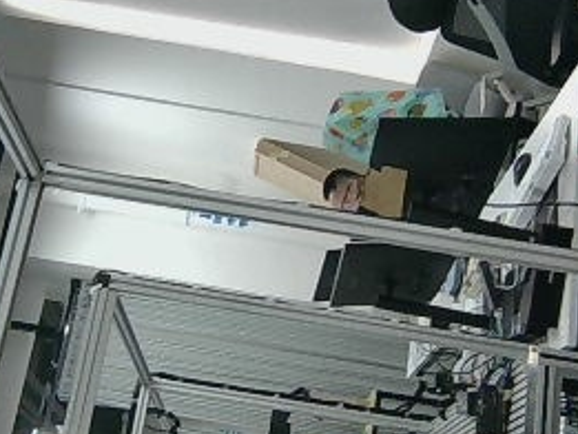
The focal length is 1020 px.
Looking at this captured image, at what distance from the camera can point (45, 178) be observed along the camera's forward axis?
1.59 meters

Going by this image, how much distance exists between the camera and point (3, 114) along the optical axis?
4.395 ft

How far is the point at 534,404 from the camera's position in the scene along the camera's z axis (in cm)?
209.3

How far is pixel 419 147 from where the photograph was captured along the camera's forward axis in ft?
7.72
